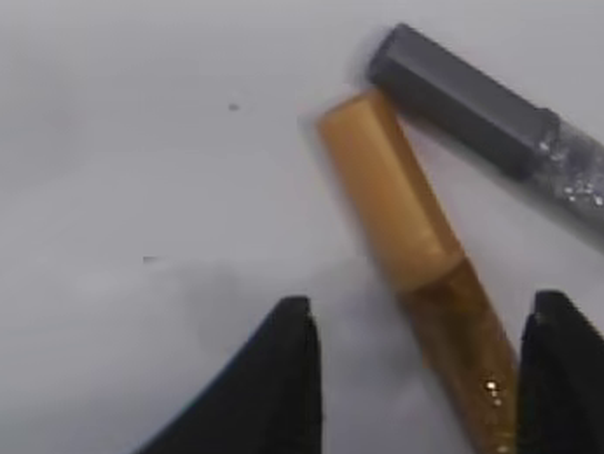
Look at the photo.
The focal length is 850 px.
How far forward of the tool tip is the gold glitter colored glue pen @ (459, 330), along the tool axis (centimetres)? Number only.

1.8

